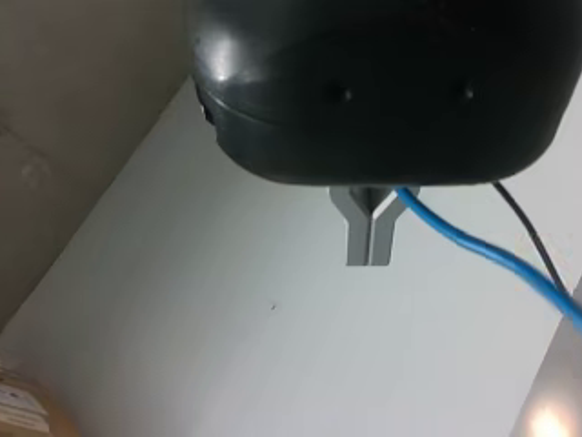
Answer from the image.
point (x=146, y=350) range from camera: 154 cm
point (x=250, y=199) distance from lens: 166 cm
point (x=88, y=416) camera range: 152 cm
larger camera distance point (x=195, y=388) or point (x=24, y=254): point (x=24, y=254)
real distance point (x=195, y=388) to point (x=88, y=416): 38 cm
Euclidean point (x=146, y=350)–point (x=250, y=199): 51 cm
